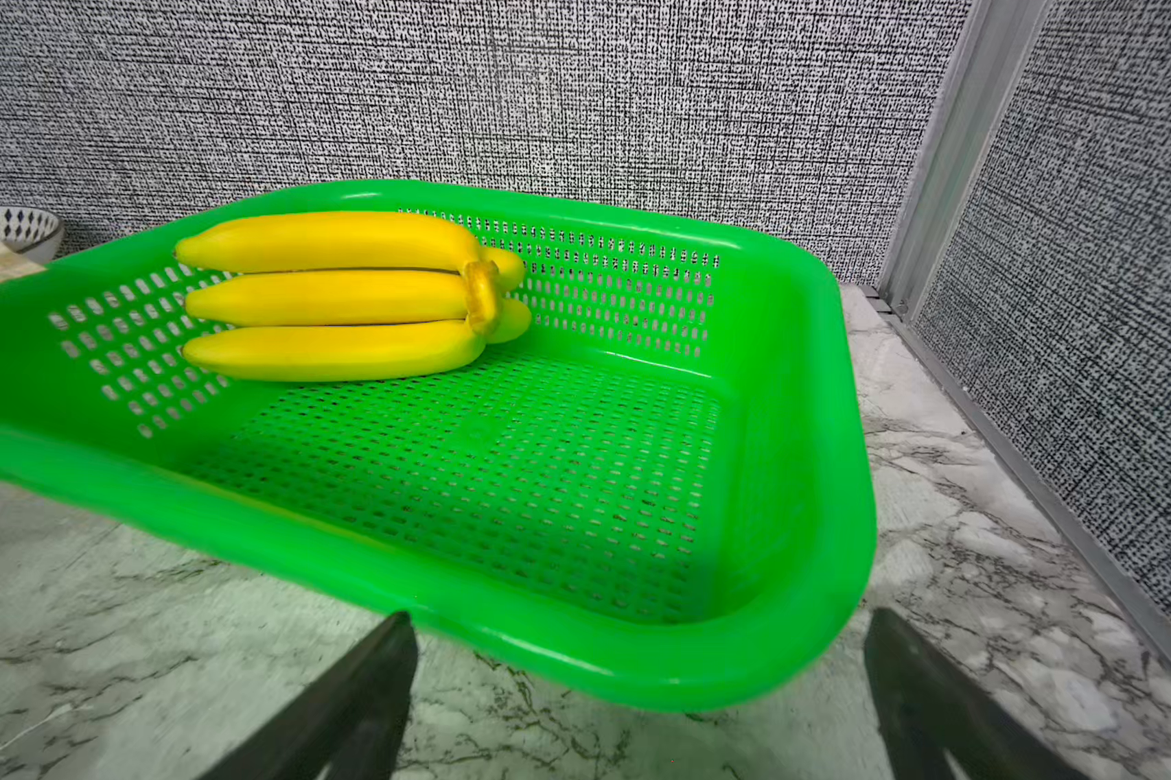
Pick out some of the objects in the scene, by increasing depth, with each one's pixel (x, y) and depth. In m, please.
1. green plastic basket: [657, 494]; 0.255 m
2. yellow banana bunch: [343, 296]; 0.278 m

